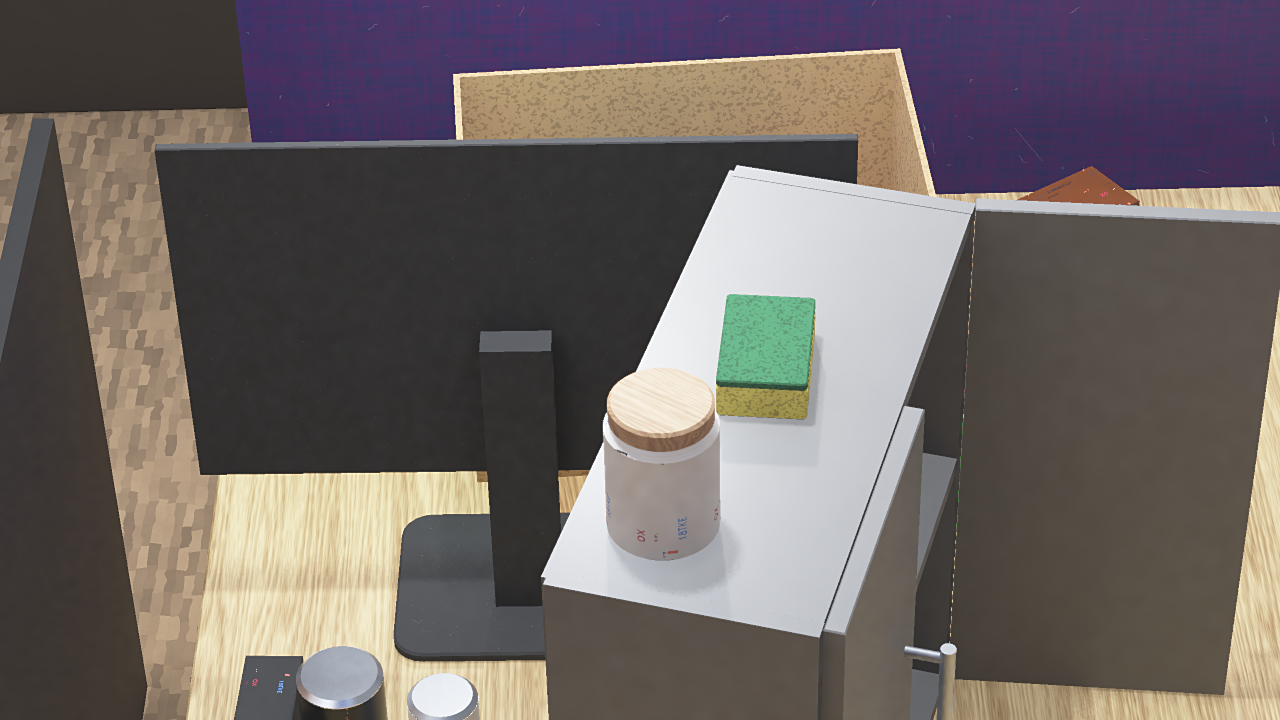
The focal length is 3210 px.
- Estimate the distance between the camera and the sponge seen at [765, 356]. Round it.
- 2.1 metres
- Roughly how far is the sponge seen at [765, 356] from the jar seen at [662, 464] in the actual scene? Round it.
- 0.2 metres
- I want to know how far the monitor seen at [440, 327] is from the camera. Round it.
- 2.5 metres
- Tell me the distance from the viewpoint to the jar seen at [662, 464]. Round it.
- 1.9 metres
